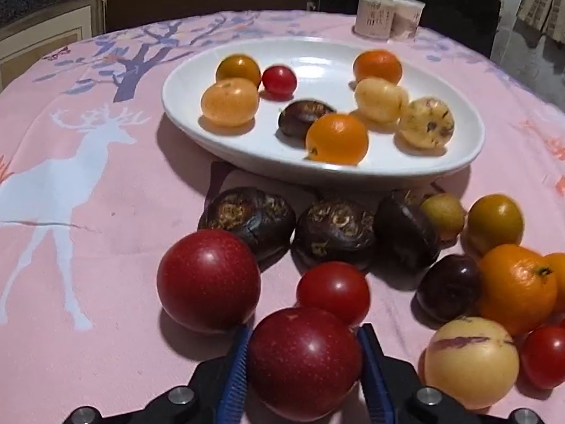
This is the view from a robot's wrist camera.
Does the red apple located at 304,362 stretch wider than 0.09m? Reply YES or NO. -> NO
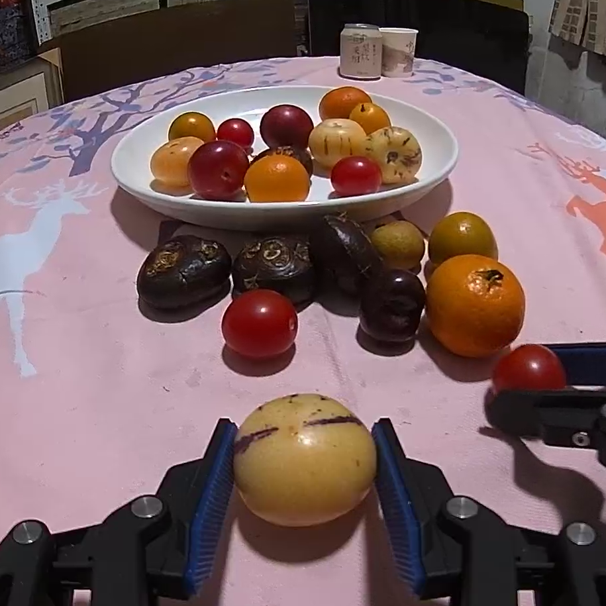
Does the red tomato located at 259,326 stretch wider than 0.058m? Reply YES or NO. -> NO
